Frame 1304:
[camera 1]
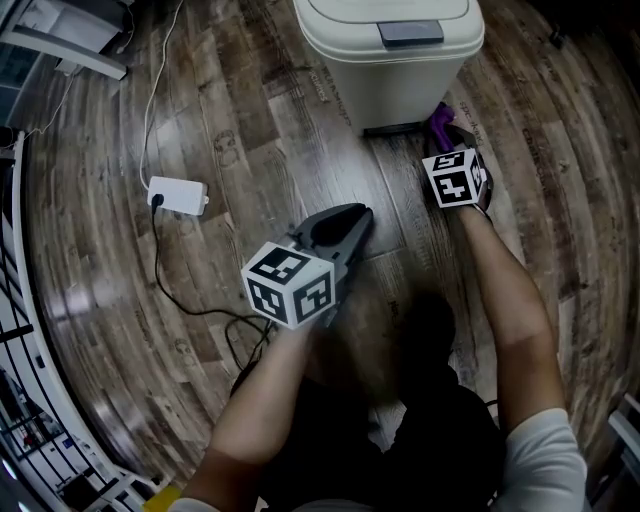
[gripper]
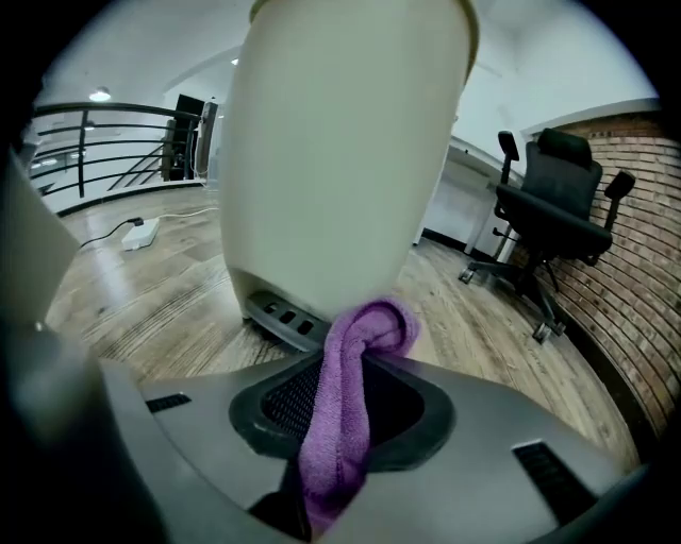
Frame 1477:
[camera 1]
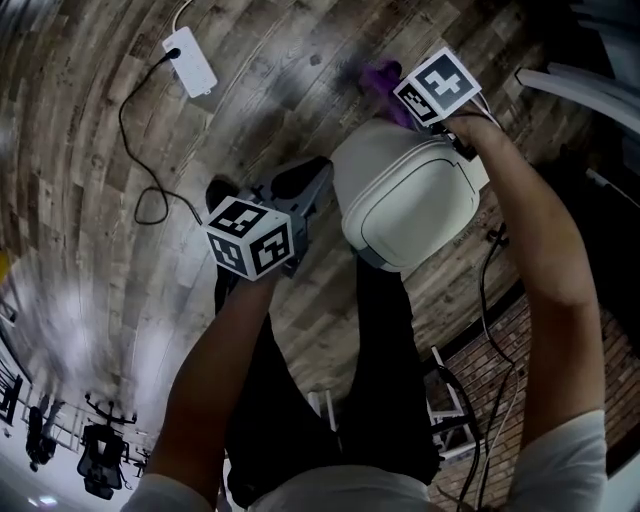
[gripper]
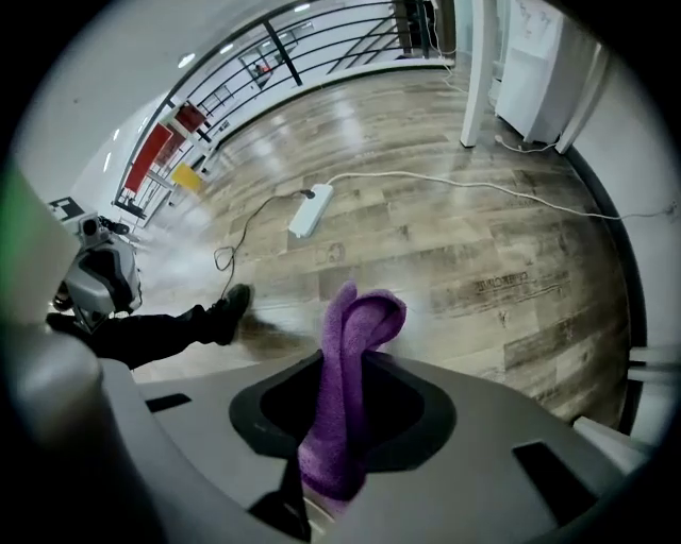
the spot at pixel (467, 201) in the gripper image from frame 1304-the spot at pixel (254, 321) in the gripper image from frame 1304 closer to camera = The spot at pixel (254, 321) in the gripper image from frame 1304.
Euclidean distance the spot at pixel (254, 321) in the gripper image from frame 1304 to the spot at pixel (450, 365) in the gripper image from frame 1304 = 31.2 cm.
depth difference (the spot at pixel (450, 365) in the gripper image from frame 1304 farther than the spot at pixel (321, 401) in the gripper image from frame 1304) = 13.4 cm.
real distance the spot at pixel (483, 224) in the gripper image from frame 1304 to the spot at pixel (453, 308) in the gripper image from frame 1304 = 143.7 cm.
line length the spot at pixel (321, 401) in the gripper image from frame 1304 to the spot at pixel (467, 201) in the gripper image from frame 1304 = 183.1 cm.
